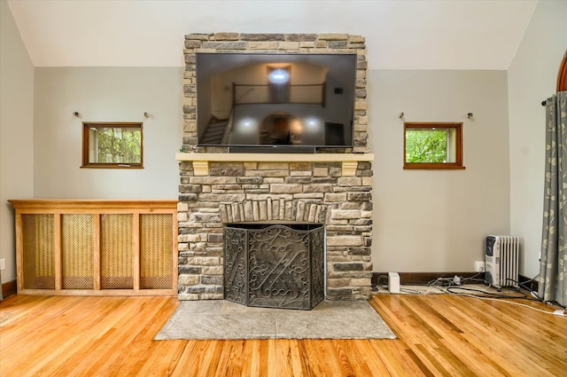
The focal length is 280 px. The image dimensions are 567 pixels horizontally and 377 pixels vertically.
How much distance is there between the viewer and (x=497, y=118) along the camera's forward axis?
3270 mm

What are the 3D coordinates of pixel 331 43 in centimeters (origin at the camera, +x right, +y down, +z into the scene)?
(50, -150, 292)

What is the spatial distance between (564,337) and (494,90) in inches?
100

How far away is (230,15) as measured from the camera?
2918 mm

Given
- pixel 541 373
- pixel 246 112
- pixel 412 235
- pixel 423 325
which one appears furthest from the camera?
pixel 412 235

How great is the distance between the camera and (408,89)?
3244mm

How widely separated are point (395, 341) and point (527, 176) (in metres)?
2.45

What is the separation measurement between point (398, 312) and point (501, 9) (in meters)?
3.24

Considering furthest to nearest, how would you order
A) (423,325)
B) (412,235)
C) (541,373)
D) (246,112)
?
(412,235) → (246,112) → (423,325) → (541,373)

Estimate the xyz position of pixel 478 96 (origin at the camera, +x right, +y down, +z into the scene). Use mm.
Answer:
(2261, -1067, 3270)

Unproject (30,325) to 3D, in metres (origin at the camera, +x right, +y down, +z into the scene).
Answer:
(-2.07, 1.12, 2.31)

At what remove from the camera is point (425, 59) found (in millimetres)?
3191

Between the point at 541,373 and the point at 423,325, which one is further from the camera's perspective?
the point at 423,325

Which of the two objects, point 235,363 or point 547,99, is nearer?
point 235,363

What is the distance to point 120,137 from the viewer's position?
3295 millimetres

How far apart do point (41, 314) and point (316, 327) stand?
2.44 m

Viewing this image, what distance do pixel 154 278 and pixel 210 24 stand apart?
2.72m

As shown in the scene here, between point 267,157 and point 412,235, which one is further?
point 412,235

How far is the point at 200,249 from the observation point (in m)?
2.84

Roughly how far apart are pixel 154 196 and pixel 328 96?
2.19 metres

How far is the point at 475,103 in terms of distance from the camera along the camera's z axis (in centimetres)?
327

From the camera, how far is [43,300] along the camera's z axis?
282cm

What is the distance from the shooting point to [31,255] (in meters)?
2.95
